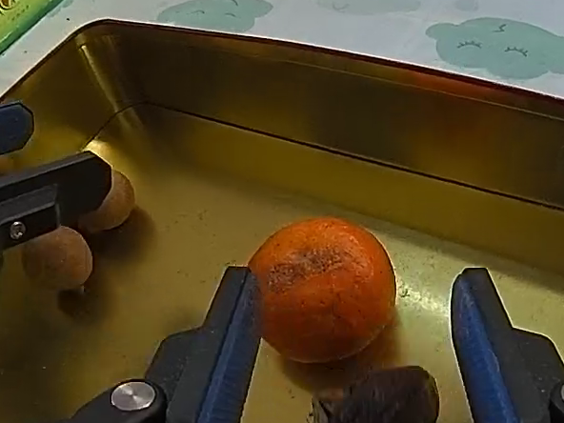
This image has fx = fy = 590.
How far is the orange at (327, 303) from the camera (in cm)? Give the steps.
Actual size ≈ 3.9 cm
Edge pixels: (311, 219), (338, 359)
Size in pixels = √((338 - 311)² + (359 - 219)²) = 143 px
Distance = focal length · actual size / size in pixels = 590 · 3.9 / 143 = 16.1 cm
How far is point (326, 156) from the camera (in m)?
0.222
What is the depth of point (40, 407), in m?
0.159
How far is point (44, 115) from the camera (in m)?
0.221
